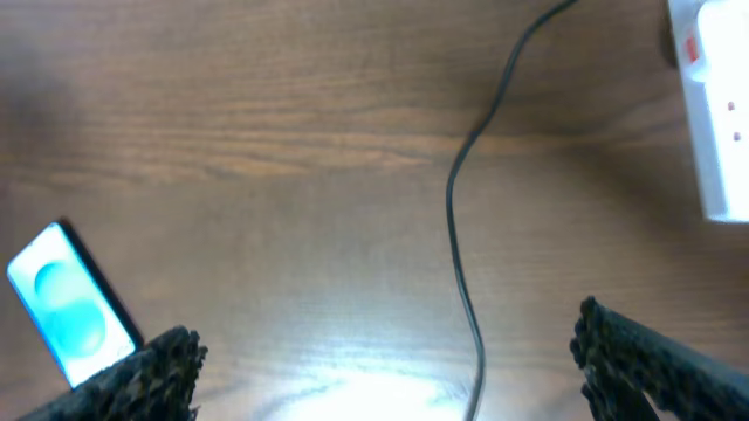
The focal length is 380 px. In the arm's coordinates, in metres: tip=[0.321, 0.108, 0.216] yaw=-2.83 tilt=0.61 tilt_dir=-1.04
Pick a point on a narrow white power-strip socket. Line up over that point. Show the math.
Narrow white power-strip socket: pixel (708, 21)
Going straight down, the gripper lands at: (412, 295)
Error right in the image ≈ 0.201 m
Error up in the image ≈ 0.182 m
Image right, in the arm's axes = (cos(yaw), sin(yaw)) = (cos(-2.83), sin(-2.83)) = (-0.952, -0.307)
Image up, in the arm's axes = (-sin(yaw), cos(yaw)) = (0.307, -0.952)
Move = error right × image right + error up × image up = 0.201 × (-0.952, -0.307) + 0.182 × (0.307, -0.952) = (-0.135, -0.235) m
Goal = tip + move = (0.321, 0.108) + (-0.135, -0.235) = (0.186, -0.127) m
Length of the move = √((-0.135)² + (-0.235)²) = 0.271 m
Lined up already (within 0.02 m)? 0.271 ≥ 0.02, so no
